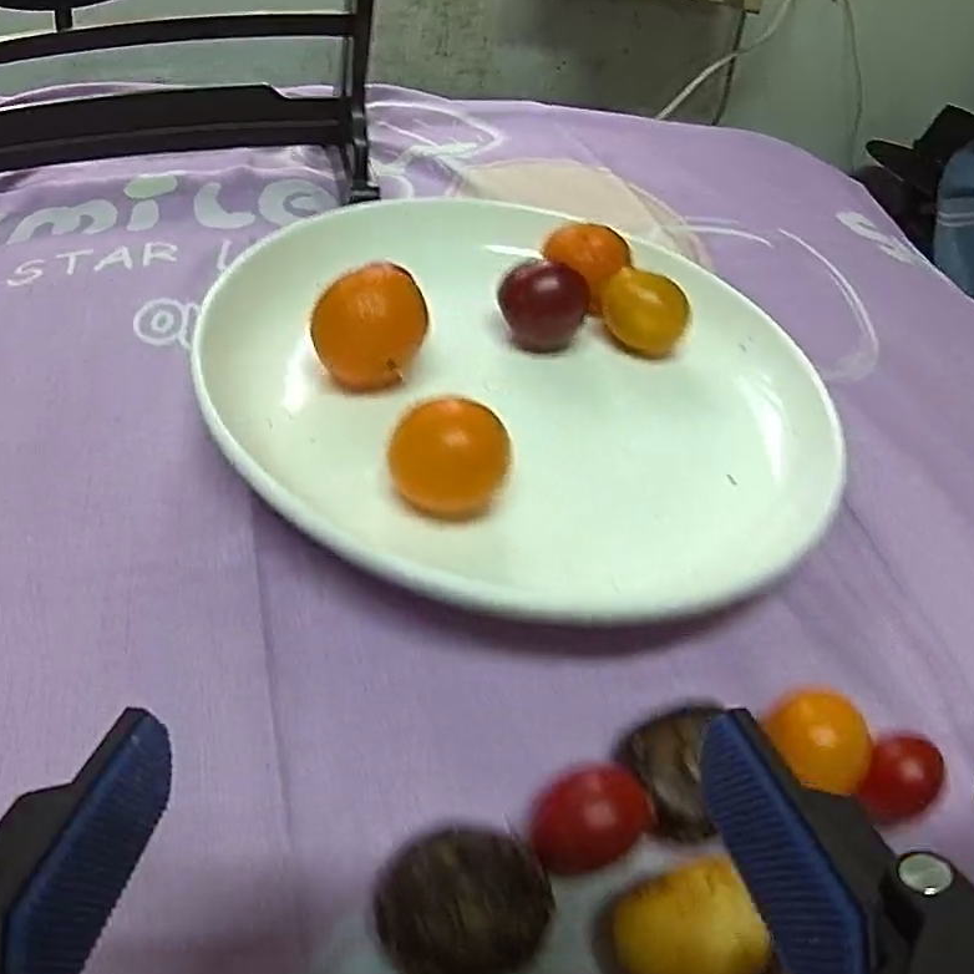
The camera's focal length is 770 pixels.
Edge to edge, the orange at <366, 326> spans 44 mm.
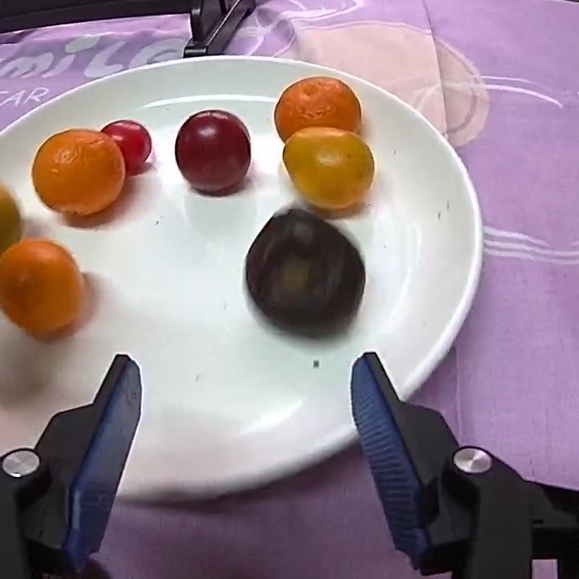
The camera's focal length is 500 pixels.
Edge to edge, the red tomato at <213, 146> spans 36 mm.
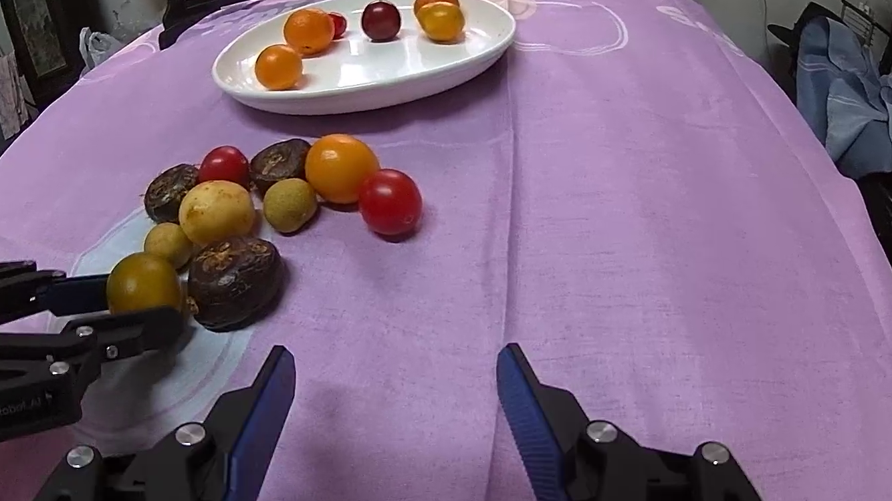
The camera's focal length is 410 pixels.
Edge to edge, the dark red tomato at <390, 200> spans 29 mm.
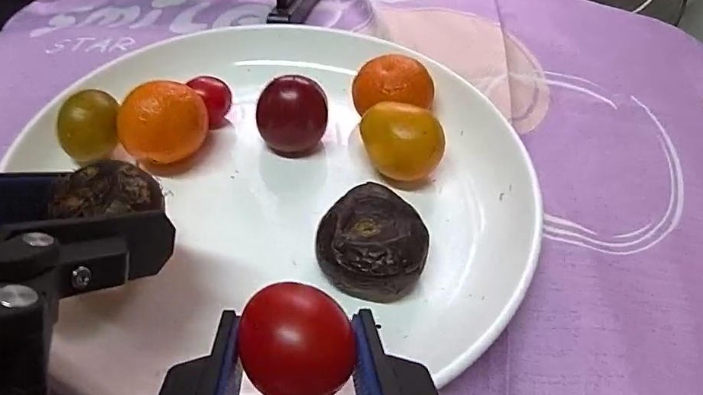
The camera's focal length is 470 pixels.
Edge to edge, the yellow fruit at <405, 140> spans 38 mm.
